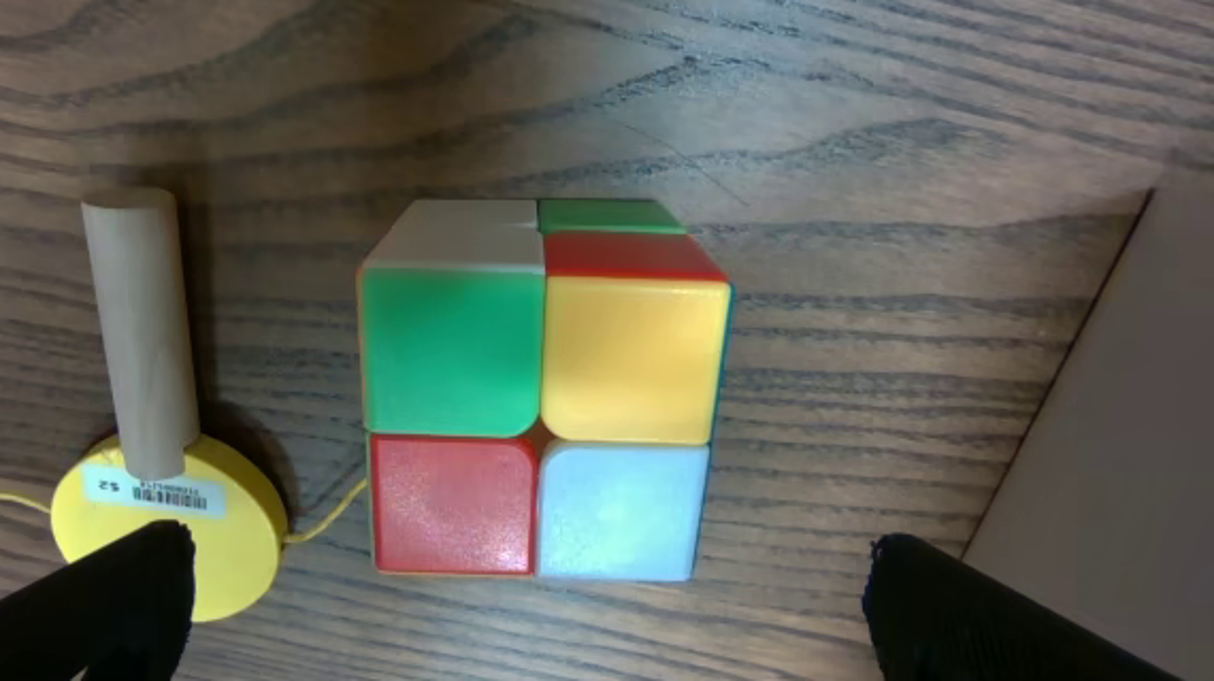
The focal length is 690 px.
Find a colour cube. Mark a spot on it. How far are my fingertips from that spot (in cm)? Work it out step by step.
Where the fingertips would meet: at (527, 557), depth ≈ 9.5 cm
Colour cube: at (544, 307), depth ≈ 9.0 cm
Ahead = object depth - fingertip depth = 9.0 - 9.5 = -0.5 cm
Right of the fingertips ≈ 0.2 cm
Down from the fingertips ≈ -3.4 cm
Distance = sqrt(ahead^2 + right^2 + down^2) = sqrt((-0.5)^2 + 0.2^2 + (-3.4)^2) = 3.4 cm
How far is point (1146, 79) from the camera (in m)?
0.128
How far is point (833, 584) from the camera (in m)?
0.167
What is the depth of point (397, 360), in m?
0.093
